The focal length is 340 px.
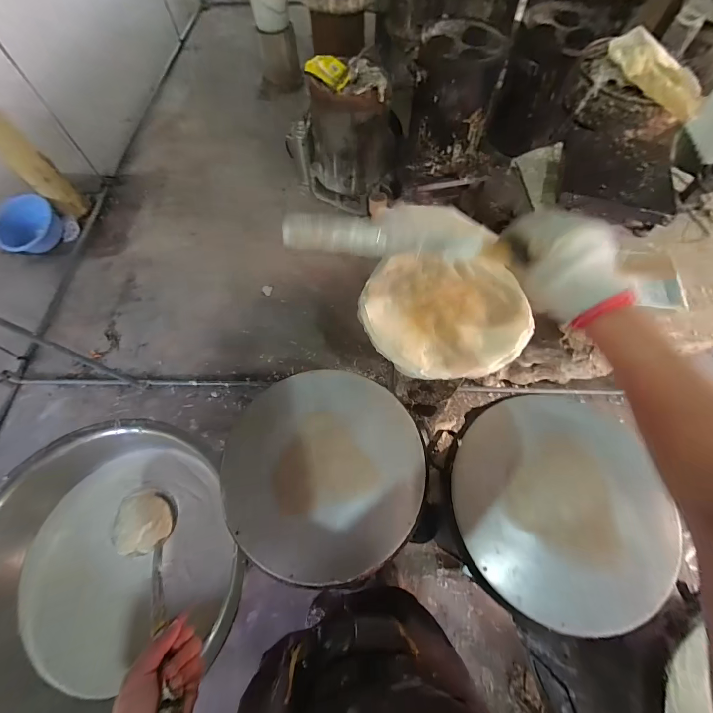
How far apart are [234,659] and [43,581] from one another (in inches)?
29.25

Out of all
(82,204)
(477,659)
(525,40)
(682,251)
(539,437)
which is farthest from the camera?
(82,204)

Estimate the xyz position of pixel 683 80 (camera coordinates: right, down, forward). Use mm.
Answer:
(1074, -905, 1104)

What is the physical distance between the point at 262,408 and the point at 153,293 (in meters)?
1.612

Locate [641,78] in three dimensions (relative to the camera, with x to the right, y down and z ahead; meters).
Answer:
(0.956, -0.933, 1.127)

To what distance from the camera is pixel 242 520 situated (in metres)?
0.632

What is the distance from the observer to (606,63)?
3.768 ft

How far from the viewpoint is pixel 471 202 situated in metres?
2.115

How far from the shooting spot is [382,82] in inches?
57.26

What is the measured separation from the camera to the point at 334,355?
1.672 meters

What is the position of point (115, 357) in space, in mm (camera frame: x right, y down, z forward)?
(-1176, 6, 1644)

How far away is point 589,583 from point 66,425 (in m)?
2.017

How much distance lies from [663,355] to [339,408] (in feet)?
1.891

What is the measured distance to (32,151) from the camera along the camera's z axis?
6.082ft

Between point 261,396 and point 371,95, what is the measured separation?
140.8 centimetres

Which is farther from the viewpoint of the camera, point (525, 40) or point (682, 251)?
point (525, 40)

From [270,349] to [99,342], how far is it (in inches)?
33.86

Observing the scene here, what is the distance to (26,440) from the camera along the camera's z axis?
148.5cm

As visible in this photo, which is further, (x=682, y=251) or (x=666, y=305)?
(x=682, y=251)

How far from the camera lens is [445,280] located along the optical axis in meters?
0.843

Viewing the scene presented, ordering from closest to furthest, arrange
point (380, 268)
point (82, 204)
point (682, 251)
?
point (380, 268) < point (682, 251) < point (82, 204)

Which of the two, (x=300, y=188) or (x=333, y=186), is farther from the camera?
(x=300, y=188)

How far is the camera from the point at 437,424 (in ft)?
4.925
